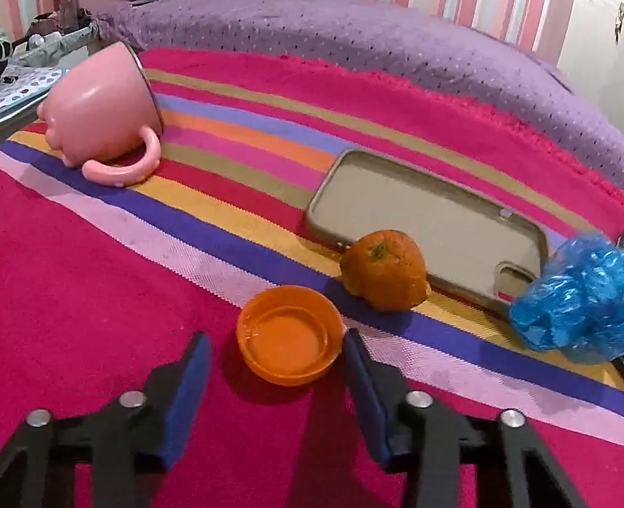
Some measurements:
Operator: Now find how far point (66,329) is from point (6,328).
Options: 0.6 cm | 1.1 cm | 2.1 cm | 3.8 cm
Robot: 3.8 cm
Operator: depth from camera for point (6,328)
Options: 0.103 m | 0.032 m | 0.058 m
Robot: 0.103 m
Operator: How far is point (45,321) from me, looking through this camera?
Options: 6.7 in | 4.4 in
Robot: 4.4 in
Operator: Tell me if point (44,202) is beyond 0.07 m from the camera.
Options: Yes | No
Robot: Yes
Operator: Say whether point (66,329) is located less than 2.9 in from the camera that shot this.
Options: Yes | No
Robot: No
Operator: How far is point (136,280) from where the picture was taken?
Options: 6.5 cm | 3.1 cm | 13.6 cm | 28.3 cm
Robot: 13.6 cm
